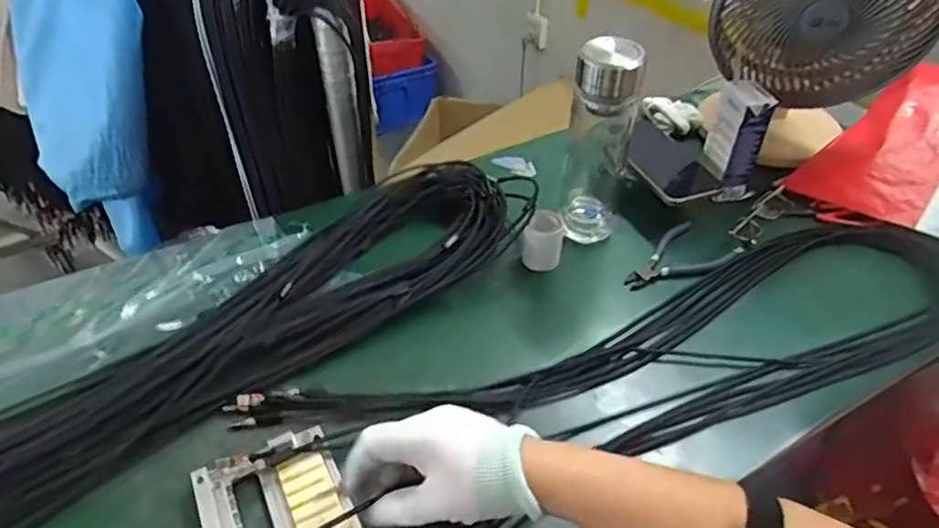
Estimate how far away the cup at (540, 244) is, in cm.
65.4
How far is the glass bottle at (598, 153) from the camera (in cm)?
65.1
